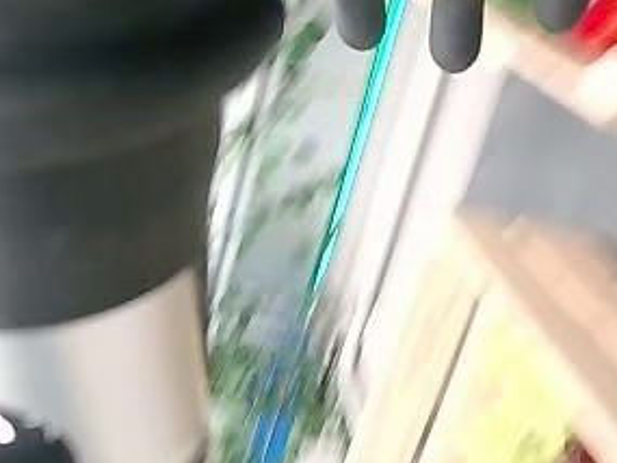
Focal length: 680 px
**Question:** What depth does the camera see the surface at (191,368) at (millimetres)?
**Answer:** roughly 94 millimetres

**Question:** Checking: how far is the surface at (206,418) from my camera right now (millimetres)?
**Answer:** roughly 101 millimetres

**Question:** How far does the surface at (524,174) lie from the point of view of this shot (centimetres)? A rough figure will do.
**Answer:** roughly 61 centimetres

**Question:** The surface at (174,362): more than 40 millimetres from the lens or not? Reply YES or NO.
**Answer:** YES

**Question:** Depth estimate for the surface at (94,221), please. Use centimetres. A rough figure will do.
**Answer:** roughly 7 centimetres

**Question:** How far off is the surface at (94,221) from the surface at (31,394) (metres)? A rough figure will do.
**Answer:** roughly 0.02 metres

